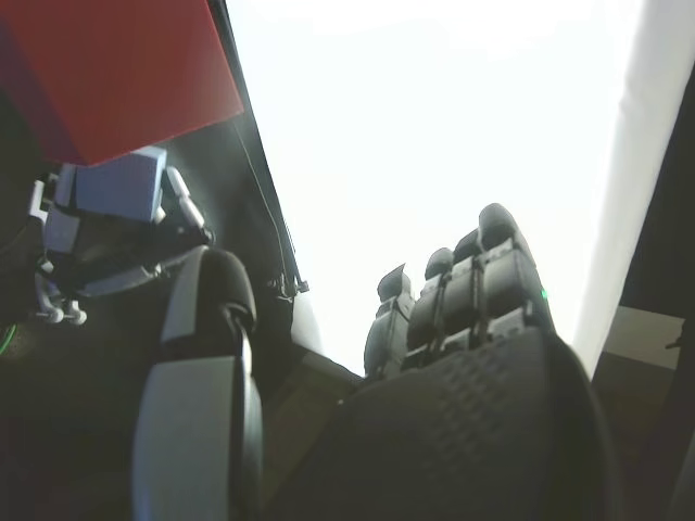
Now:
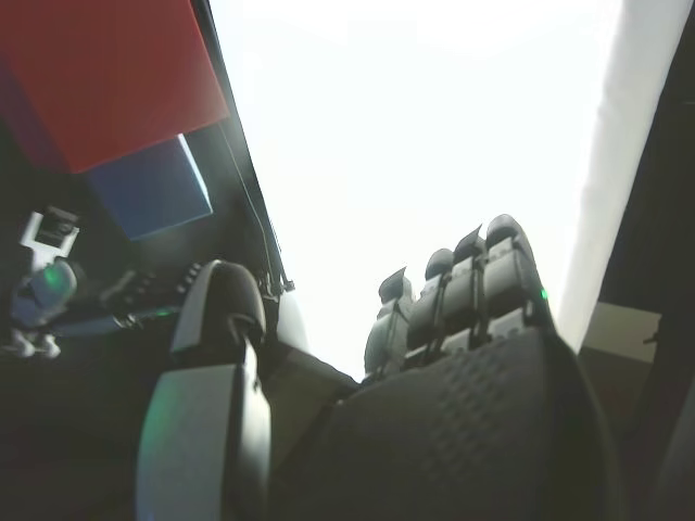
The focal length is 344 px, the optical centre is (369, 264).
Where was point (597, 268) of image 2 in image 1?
[619, 269]
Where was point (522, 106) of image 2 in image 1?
[540, 102]
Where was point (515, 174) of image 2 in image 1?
[532, 171]
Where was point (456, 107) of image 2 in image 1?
[472, 104]
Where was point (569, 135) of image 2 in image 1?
[589, 130]
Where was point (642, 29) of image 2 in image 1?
[666, 19]
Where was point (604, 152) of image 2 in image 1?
[626, 147]
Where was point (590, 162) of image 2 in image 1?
[611, 158]
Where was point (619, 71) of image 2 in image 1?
[642, 62]
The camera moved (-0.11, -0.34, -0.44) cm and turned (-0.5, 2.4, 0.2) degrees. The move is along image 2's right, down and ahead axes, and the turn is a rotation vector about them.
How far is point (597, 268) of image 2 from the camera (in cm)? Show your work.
In image 1: (619, 269)
Lens distortion: too large to triangulate
Estimated depth ≈ 34.9 cm
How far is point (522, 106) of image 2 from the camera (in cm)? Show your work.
In image 1: (540, 102)
Lens distortion: small
Without the rotation = (540, 102) rotated by (0.5, -2.4, -0.2) degrees = (522, 101)
Shift in y = 101 - 106 = -5 px, too small to triangulate
Estimated depth ≈ 29.8 cm
